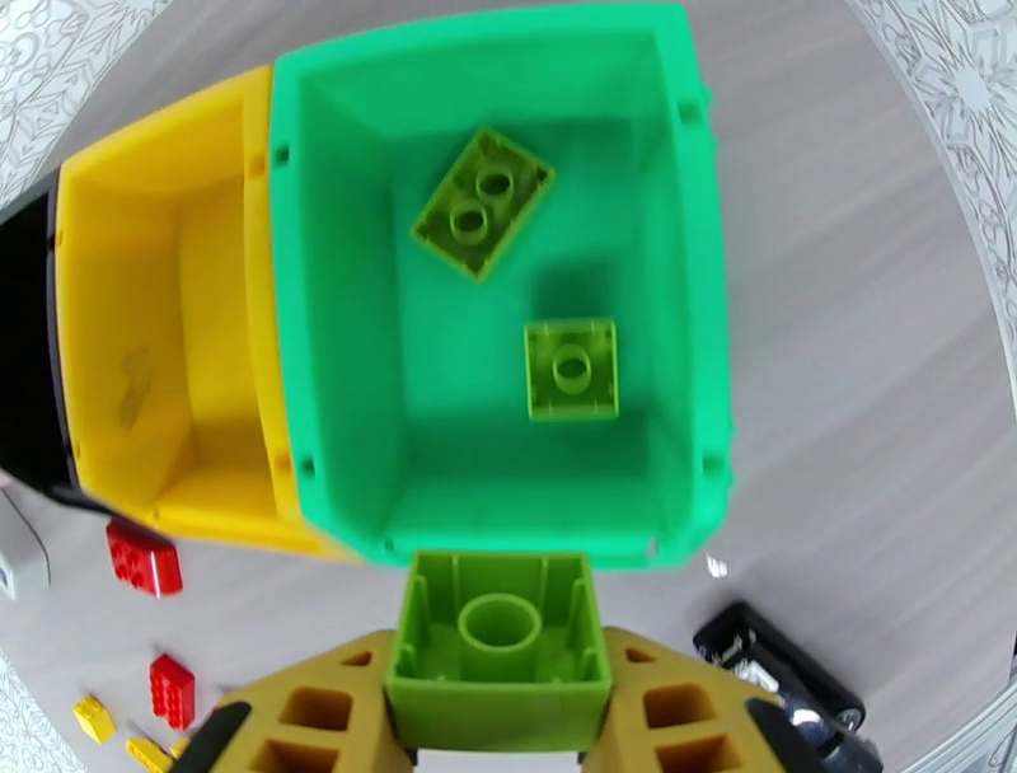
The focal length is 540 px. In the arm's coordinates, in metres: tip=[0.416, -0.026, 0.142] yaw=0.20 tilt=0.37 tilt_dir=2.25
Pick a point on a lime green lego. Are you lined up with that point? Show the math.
Lime green lego: pixel (498, 649)
Spot straight below the gripper: (516, 658)
Error right in the image ≈ -0.001 m
Error up in the image ≈ 0.010 m
Image right, in the arm's axes = (cos(yaw), sin(yaw)) = (cos(0.20), sin(0.20)) = (0.980, 0.199)
Image up, in the arm's axes = (-sin(yaw), cos(yaw)) = (-0.199, 0.980)
Move = error right × image right + error up × image up = -0.001 × (0.980, 0.199) + 0.010 × (-0.199, 0.980) = (-0.003, 0.010) m
New position = tip + move = (0.416, -0.026) + (-0.003, 0.010) = (0.413, -0.016) m
Length of the move = √((-0.003)² + 0.010²) = 0.010 m
Lined up (within 0.02 m)? 0.010 < 0.02, so yes
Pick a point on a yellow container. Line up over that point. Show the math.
Yellow container: pixel (153, 331)
Spot straight below the gripper: (516, 658)
Error right in the image ≈ -0.187 m
Error up in the image ≈ 0.060 m
Image right, in the arm's axes = (cos(yaw), sin(yaw)) = (cos(0.20), sin(0.20)) = (0.980, 0.199)
Image up, in the arm's axes = (-sin(yaw), cos(yaw)) = (-0.199, 0.980)
Move = error right × image right + error up × image up = -0.187 × (0.980, 0.199) + 0.060 × (-0.199, 0.980) = (-0.195, 0.022) m
New position = tip + move = (0.416, -0.026) + (-0.195, 0.022) = (0.221, -0.004) m
Length of the move = √((-0.195)² + 0.022²) = 0.196 m
Already lined up (within 0.02 m)? 0.196 ≥ 0.02, so no
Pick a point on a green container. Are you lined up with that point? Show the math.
Green container: pixel (286, 318)
Spot straight below the gripper: (516, 658)
Error right in the image ≈ -0.070 m
Error up in the image ≈ 0.061 m
Image right, in the arm's axes = (cos(yaw), sin(yaw)) = (cos(0.20), sin(0.20)) = (0.980, 0.199)
Image up, in the arm's axes = (-sin(yaw), cos(yaw)) = (-0.199, 0.980)
Move = error right × image right + error up × image up = -0.070 × (0.980, 0.199) + 0.061 × (-0.199, 0.980) = (-0.081, 0.046) m
New position = tip + move = (0.416, -0.026) + (-0.081, 0.046) = (0.335, 0.020) m
Length of the move = √((-0.081)² + 0.046²) = 0.093 m
Lined up (within 0.02 m)? 0.093 ≥ 0.02, so no
